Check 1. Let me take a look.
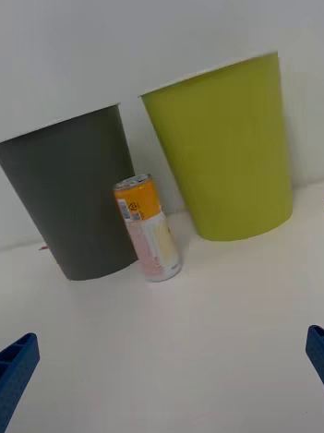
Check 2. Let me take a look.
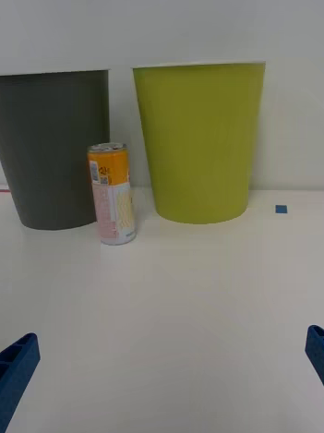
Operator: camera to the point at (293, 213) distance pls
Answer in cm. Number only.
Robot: 58.0
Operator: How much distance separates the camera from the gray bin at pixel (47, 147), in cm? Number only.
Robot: 51.5
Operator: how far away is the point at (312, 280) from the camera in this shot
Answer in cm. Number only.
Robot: 39.9
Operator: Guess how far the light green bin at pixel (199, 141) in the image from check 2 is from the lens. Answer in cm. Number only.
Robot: 50.6
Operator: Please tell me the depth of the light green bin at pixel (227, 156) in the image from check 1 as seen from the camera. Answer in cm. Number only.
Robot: 46.7
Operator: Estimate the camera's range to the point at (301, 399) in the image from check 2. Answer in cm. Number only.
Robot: 25.6
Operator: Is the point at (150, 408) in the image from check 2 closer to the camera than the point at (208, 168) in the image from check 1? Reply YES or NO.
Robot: YES
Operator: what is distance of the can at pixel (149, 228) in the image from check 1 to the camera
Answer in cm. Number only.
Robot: 44.8
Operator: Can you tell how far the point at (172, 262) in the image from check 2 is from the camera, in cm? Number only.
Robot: 45.6
